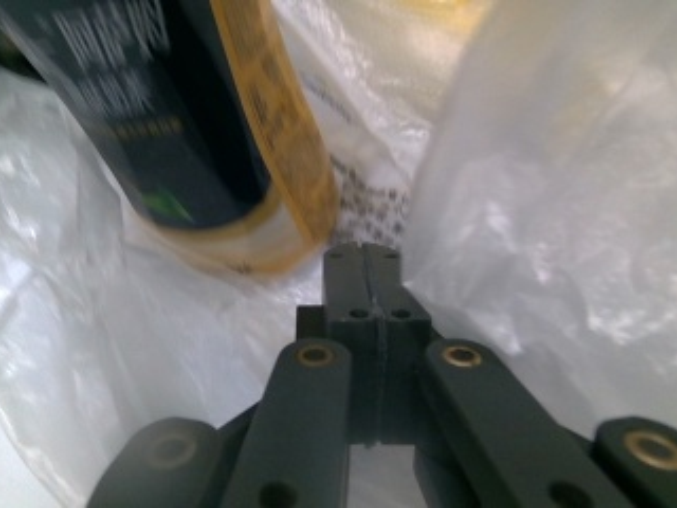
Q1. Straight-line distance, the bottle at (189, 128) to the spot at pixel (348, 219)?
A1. Approximately 3.0 inches.

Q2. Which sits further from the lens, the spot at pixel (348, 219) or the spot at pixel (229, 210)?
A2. The spot at pixel (348, 219).

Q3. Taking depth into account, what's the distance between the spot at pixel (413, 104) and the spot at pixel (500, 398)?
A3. Approximately 5.3 inches.

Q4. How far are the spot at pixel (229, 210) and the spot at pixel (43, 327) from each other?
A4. Approximately 3.6 inches.

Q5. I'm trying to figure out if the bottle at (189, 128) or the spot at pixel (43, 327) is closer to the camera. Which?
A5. The bottle at (189, 128).

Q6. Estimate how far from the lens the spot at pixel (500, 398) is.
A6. Approximately 2.4 inches.

